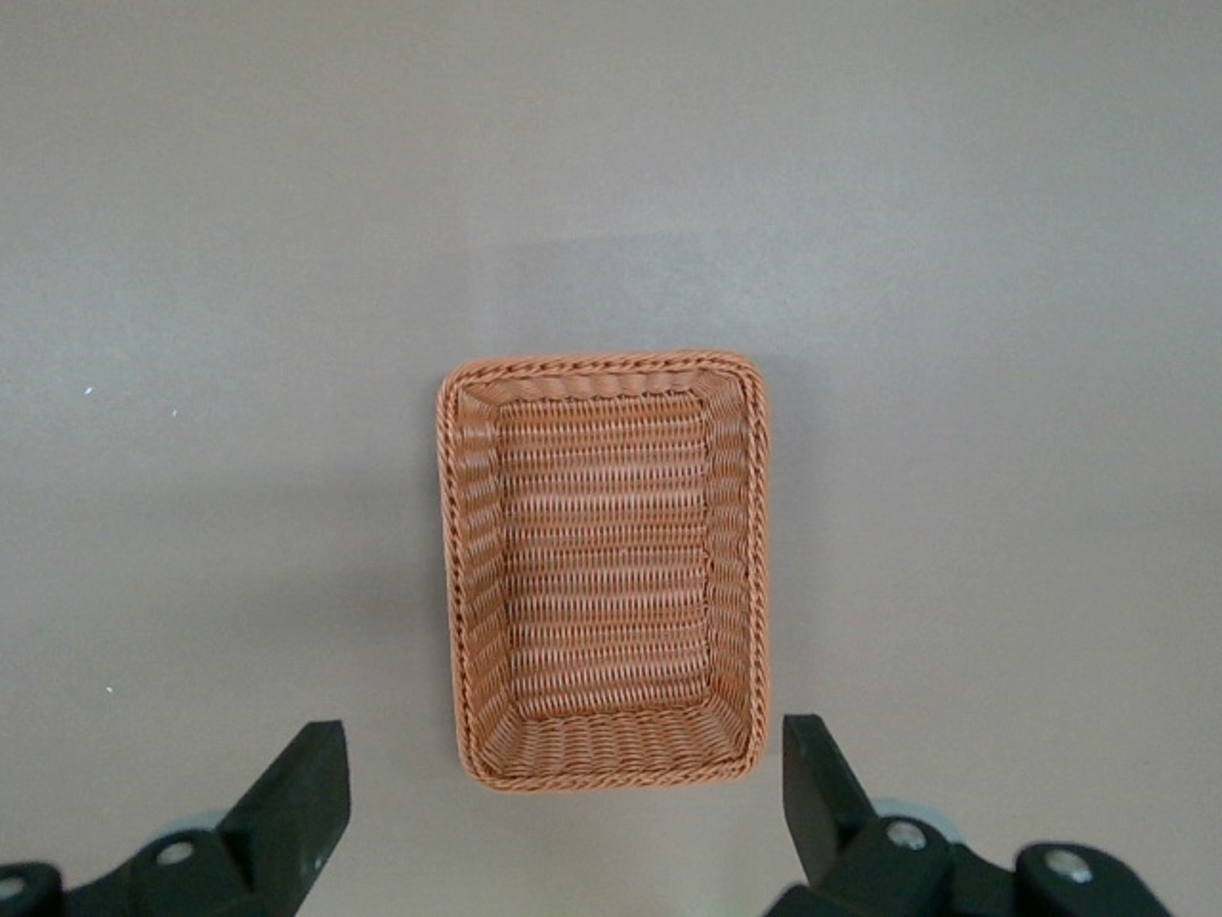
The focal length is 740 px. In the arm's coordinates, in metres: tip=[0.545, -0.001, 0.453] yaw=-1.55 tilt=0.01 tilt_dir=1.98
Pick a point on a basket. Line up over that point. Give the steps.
Basket: at (604, 478)
Going straight down, the gripper lands at: (600, 470)
Gap right in the picture ≈ 0.004 m
Gap up in the picture ≈ -0.006 m
Picture right, in the arm's axes = (cos(yaw), sin(yaw)) = (cos(-1.55), sin(-1.55)) = (0.021, -1.000)
Picture up, in the arm's axes = (-sin(yaw), cos(yaw)) = (1.000, 0.021)
Move = gap right · picture right + gap up · picture up = 0.004 · (0.021, -1.000) + (-0.006) · (1.000, 0.021) = (-0.006, -0.004) m
Target = tip + move = (0.545, -0.001) + (-0.006, -0.004) = (0.539, -0.005) m
Distance to move = √((-0.006)² + (-0.004)²) = 0.007 m
Lined up already (within 0.02 m)? 0.007 < 0.02, so yes
